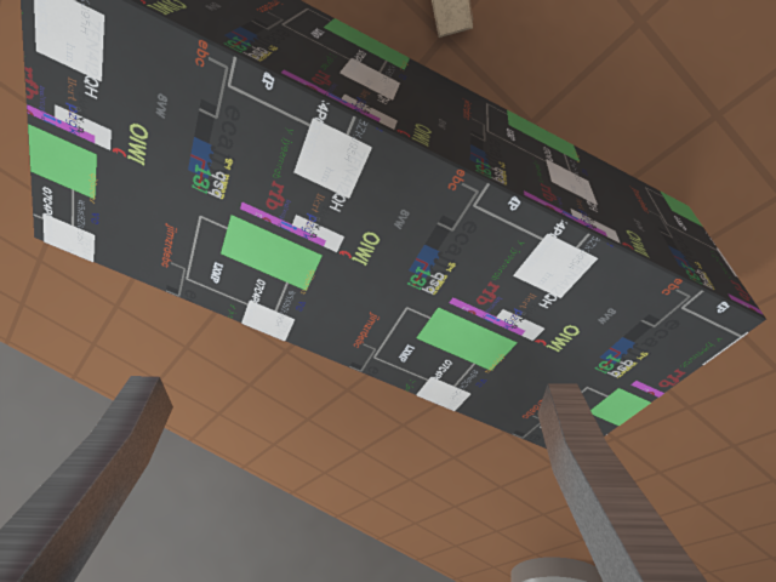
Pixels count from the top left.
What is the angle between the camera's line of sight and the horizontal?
About 51 degrees.
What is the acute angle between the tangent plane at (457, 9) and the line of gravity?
About 90 degrees.
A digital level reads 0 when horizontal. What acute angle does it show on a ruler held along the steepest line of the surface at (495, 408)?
About 0 degrees.
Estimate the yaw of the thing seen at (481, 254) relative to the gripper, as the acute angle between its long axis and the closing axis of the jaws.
About 24 degrees.
